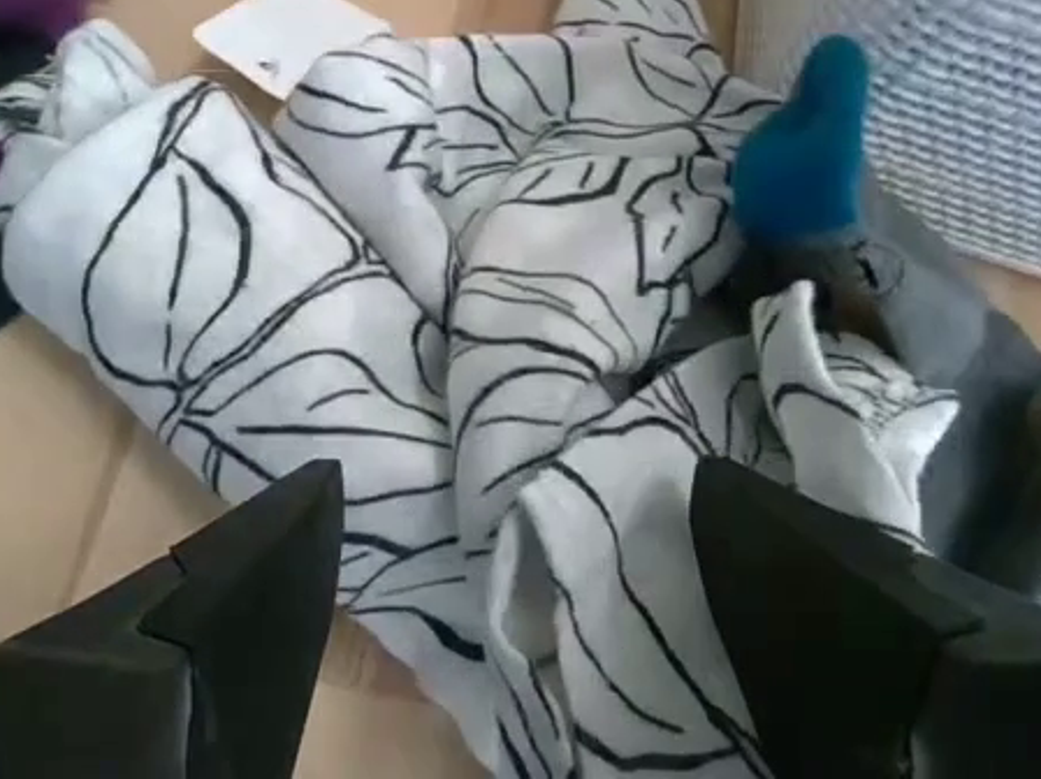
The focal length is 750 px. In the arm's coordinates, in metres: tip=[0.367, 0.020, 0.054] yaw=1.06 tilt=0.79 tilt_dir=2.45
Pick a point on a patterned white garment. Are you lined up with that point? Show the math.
Patterned white garment: at (386, 293)
Where the gripper would land, going straight down: (503, 503)
Error right in the picture ~ -0.018 m
Error up in the picture ~ 0.042 m
Picture right, in the arm's axes = (cos(yaw), sin(yaw)) = (cos(1.06), sin(1.06)) = (0.489, 0.872)
Picture up, in the arm's axes = (-sin(yaw), cos(yaw)) = (-0.872, 0.489)
Move = error right * picture right + error up * picture up = -0.018 * (0.489, 0.872) + 0.042 * (-0.872, 0.489) = (-0.045, 0.005) m
New position = tip + move = (0.367, 0.020) + (-0.045, 0.005) = (0.322, 0.025) m
Length of the move = sqrt((-0.045)**2 + 0.005**2) = 0.045 m
Lined up (within 0.02 m)? 0.045 >= 0.02, so no
